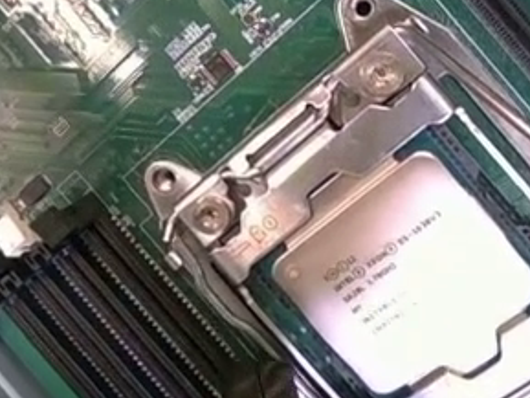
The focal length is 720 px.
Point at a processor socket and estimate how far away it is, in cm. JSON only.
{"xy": [408, 277], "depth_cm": 14.9}
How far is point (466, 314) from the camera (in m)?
0.147
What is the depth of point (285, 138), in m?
0.150
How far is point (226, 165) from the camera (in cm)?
15.6
